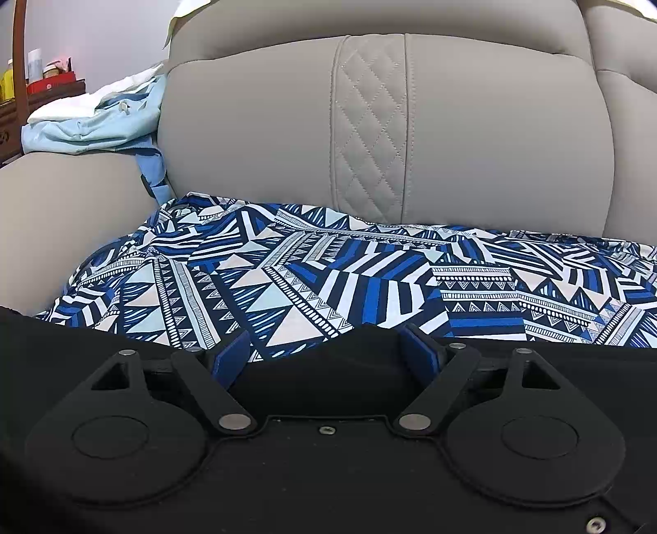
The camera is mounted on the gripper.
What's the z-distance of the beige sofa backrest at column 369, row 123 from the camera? 30.8 cm
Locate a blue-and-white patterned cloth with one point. column 328, row 270
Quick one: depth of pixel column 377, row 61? 29.3 cm
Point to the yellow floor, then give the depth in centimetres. I don't see a yellow floor.
